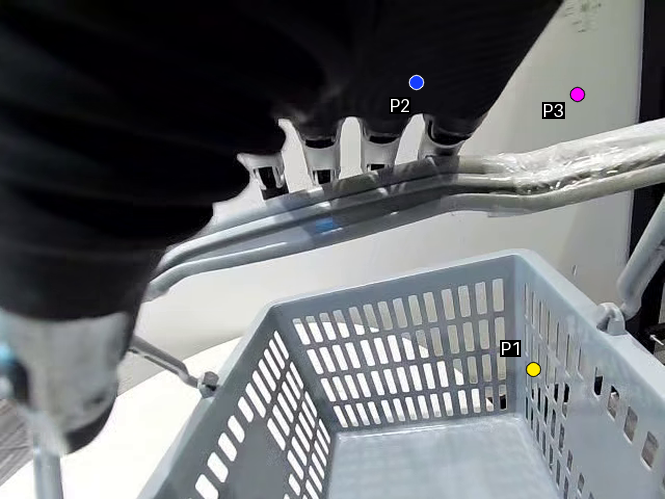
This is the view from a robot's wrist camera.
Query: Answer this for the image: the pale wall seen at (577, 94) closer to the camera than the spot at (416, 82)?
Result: no
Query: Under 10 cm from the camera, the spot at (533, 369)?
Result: no
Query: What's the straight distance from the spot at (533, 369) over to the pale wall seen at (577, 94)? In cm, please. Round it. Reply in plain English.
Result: I get 44 cm.
